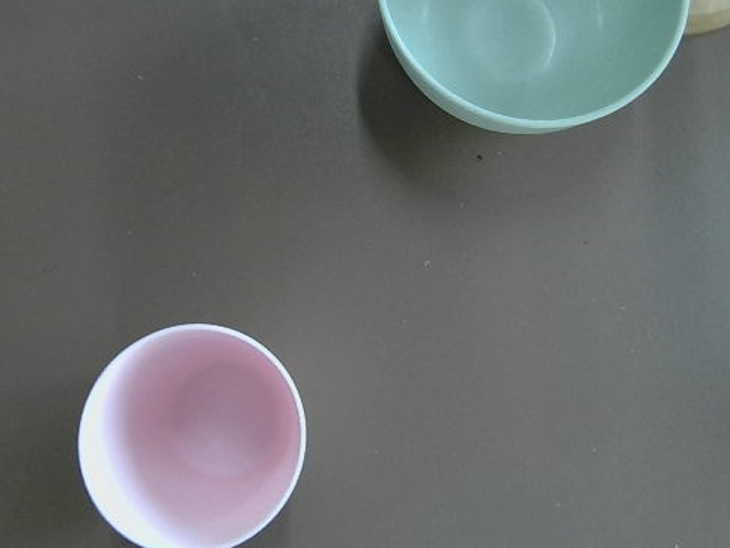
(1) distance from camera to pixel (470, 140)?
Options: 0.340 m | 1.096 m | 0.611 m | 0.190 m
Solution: 0.340 m
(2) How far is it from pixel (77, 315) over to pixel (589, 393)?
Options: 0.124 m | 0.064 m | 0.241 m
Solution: 0.241 m
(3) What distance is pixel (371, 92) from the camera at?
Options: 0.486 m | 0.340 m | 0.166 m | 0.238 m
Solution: 0.340 m
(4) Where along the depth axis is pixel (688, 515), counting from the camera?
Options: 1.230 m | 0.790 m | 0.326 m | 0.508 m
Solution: 0.326 m
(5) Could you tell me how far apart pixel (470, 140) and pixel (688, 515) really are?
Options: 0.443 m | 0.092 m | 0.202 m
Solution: 0.202 m
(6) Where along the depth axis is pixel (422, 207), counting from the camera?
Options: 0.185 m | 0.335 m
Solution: 0.335 m
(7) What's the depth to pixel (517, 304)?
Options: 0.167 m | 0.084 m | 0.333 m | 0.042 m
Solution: 0.333 m
